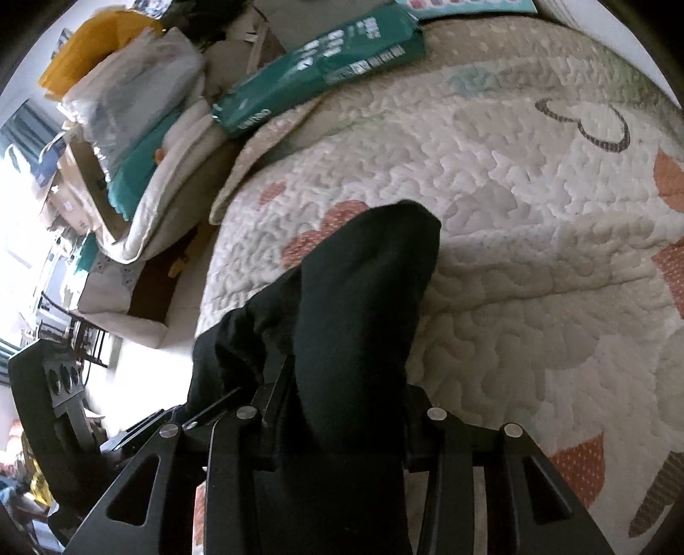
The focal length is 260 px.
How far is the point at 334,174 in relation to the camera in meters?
0.25

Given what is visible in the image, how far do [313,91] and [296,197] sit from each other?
16.0cm

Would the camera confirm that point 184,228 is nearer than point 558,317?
No

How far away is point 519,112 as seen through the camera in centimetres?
16.4

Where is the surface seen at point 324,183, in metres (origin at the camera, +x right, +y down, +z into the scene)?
(-0.014, -0.112, 0.249)

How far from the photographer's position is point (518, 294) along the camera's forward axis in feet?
0.44

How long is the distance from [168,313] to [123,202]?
759mm

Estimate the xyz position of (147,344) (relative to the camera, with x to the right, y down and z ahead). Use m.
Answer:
(-0.862, 0.226, 0.946)

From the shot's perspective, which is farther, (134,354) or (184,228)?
(134,354)

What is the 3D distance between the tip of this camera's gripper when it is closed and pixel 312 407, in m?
0.05

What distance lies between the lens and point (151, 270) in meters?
0.94

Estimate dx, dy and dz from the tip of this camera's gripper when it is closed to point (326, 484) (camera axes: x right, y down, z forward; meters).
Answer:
(-0.005, 0.022, -0.063)

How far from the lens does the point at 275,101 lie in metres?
0.28

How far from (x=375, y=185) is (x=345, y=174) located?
0.04 m

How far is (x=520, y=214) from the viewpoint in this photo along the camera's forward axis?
14.5cm

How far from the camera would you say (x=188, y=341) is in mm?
866

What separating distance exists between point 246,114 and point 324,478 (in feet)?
1.35

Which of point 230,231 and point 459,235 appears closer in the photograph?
point 459,235

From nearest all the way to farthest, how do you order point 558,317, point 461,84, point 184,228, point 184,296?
1. point 558,317
2. point 461,84
3. point 184,228
4. point 184,296

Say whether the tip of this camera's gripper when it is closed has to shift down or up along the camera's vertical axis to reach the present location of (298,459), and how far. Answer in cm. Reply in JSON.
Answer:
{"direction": "down", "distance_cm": 1.9}

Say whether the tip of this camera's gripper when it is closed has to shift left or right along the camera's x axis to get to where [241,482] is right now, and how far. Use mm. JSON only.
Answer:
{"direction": "left", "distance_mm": 25}

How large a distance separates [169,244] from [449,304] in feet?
1.83

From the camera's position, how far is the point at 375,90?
0.26m

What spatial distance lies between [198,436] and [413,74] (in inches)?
14.98

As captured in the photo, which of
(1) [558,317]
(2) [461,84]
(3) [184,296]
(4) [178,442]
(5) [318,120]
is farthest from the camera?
(3) [184,296]

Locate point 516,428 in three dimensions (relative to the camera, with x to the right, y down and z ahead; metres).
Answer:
(0.057, 0.043, 0.062)

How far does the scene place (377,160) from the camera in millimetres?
228
